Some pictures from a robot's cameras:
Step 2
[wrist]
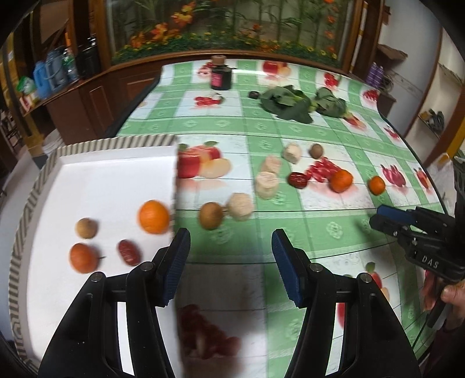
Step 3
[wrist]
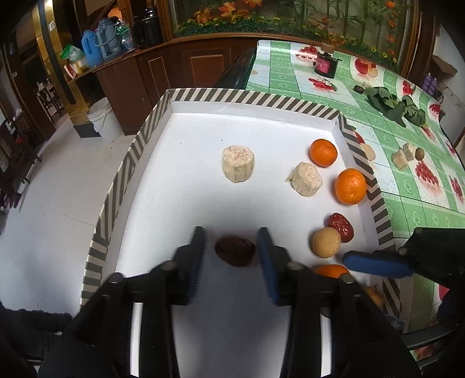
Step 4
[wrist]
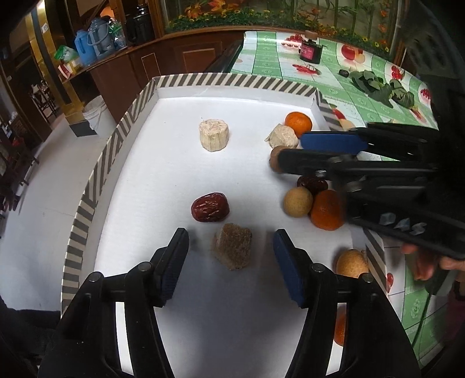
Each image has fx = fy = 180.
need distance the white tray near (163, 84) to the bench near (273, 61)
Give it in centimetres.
around 29.2 centimeters
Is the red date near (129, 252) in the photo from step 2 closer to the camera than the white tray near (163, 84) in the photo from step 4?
yes
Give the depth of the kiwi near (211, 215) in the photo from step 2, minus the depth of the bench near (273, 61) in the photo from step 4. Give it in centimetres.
-16.9 centimeters
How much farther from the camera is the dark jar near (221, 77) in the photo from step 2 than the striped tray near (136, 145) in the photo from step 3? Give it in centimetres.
23.9 centimeters
